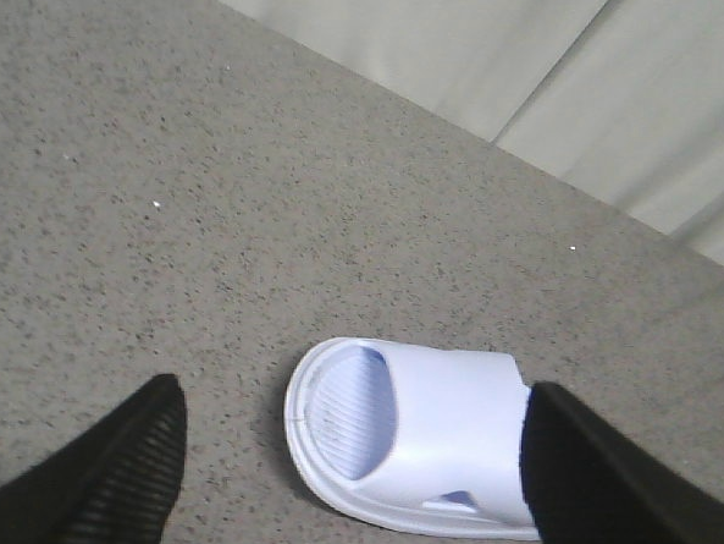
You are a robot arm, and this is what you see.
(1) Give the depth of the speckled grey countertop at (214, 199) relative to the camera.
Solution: ~36.9 centimeters
